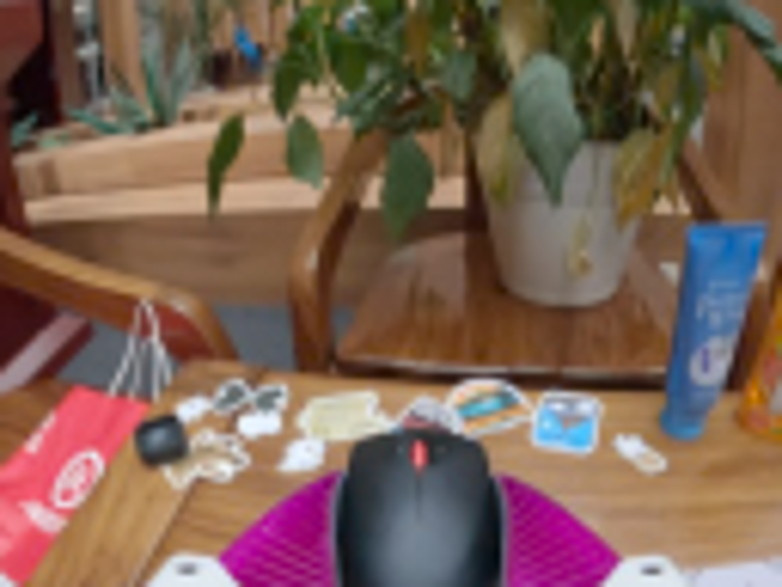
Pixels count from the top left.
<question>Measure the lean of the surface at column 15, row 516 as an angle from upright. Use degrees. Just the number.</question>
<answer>64</answer>
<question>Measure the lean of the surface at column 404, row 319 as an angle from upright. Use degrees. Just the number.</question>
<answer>89</answer>
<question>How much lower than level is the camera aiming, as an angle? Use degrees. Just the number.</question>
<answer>29</answer>
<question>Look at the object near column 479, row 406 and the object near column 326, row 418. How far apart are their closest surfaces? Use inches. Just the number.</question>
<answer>2.0</answer>
